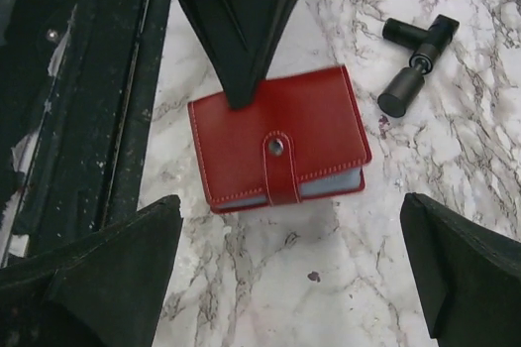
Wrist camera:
**Suppose a hand passes sideways just in front of the lens, blocking the small metal snap at pixel (275, 146) earlier than the dark cylinder at pixel (407, 84). From which side, left or right, did it enter?**
left

**On a crowded shelf, which would be easier to squeeze into a gap, the dark cylinder at pixel (407, 84) or the red card holder at pixel (295, 147)?**
the dark cylinder

**If a slot were cut just big enough for the red card holder at pixel (295, 147) to pass through lying flat, could the dark cylinder at pixel (407, 84) also pass through it?**
yes

**With y measured upward from the image's bottom edge, is the y of the small metal snap at pixel (275, 146) greater than the y of the dark cylinder at pixel (407, 84)?**
no

**Judging sizes from this photo as if everything were the same distance away, would you overestimate or underestimate the size of the small metal snap at pixel (275, 146) relative to the dark cylinder at pixel (407, 84)?**
overestimate

